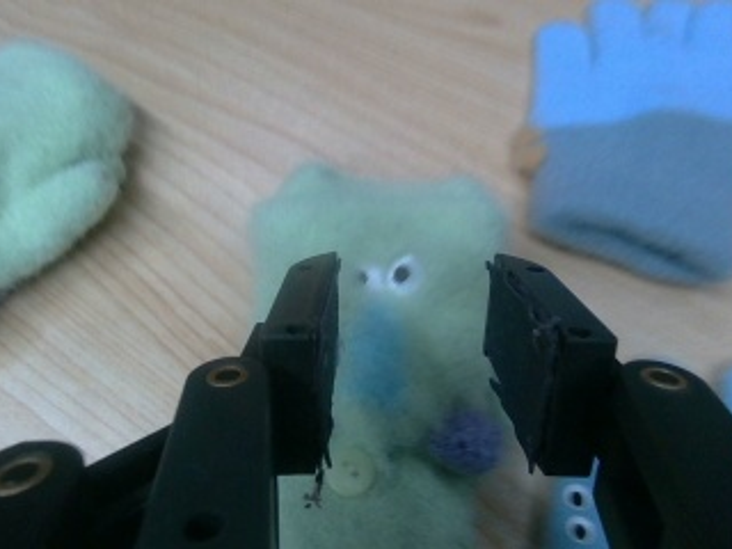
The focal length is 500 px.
Check the photo: how much farther is point <632, 179> than point <428, 307>? Measure in centimetres. A rough figure will do. Don't use digits.
Four centimetres
Please identify which of point <458, 83> and point <8, 170> is nearest the camera.
Point <8, 170>
Can you see whether point <165, 92> or point <543, 508> is farther from the camera?
Point <165, 92>
What's the camera's distance to point <305, 458>? Measure in centimetres. A rough figure will do. Don't use digits.
Seven centimetres
Using depth, how far is point <632, 179> from point <165, 92>? Measure in centimetres. A rough figure will do. Don't use digits.
Sixteen centimetres
